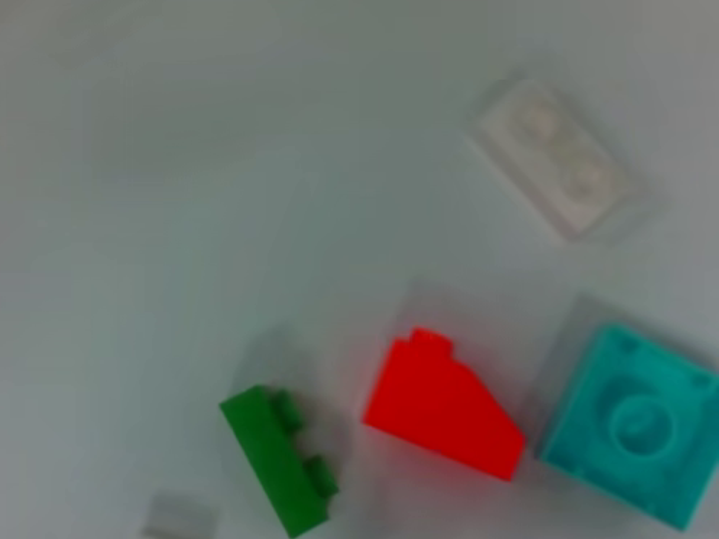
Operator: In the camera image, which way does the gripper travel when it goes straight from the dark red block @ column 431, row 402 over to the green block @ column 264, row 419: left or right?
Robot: left
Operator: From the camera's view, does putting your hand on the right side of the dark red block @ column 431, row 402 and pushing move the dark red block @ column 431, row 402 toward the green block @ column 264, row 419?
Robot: yes
